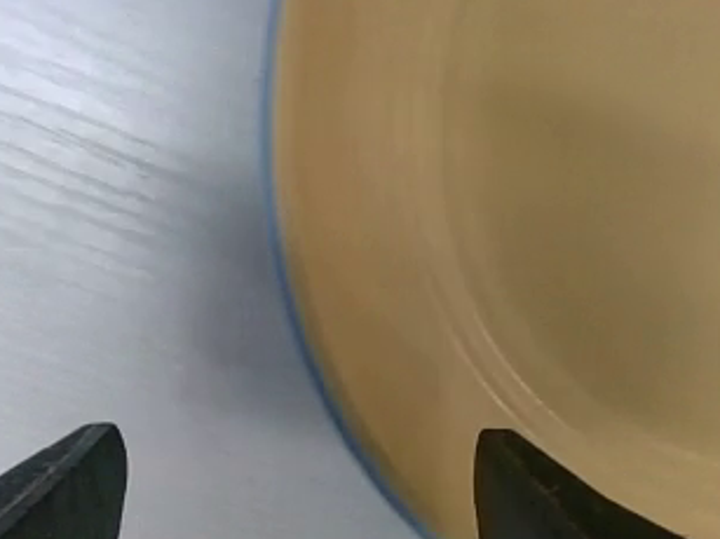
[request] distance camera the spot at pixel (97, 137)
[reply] approx. 0.155 metres
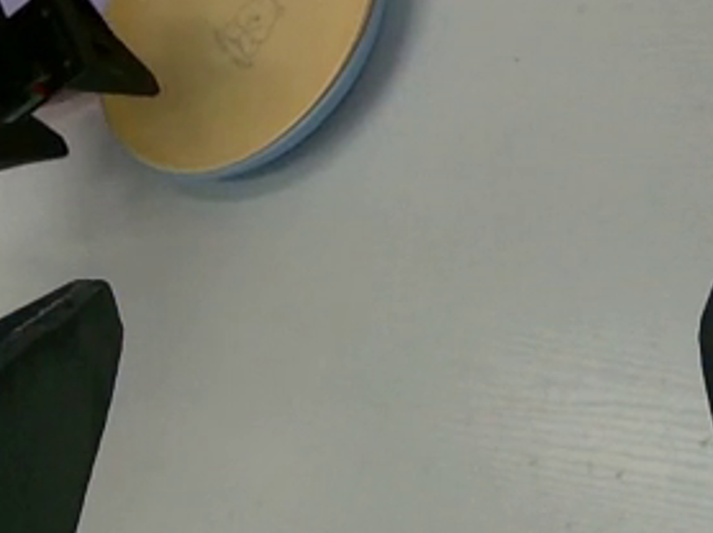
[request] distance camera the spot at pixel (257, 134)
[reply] approx. 0.549 metres
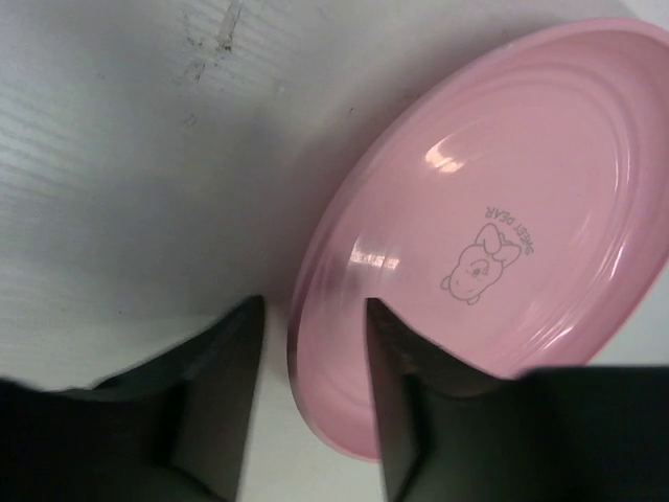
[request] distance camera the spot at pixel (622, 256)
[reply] approx. 0.230 metres
